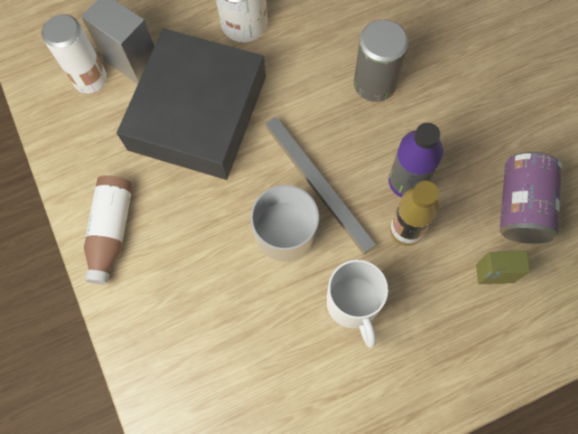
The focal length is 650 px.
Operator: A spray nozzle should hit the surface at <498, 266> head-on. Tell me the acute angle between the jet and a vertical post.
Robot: Approx. 0°.
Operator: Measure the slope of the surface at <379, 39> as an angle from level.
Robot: Approx. 0°.
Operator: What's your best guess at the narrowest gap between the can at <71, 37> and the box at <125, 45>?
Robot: Approx. 0.4 inches.
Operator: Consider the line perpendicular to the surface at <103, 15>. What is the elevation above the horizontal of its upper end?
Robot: Approx. 90°.
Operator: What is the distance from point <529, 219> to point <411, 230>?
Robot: Approx. 6.1 inches.
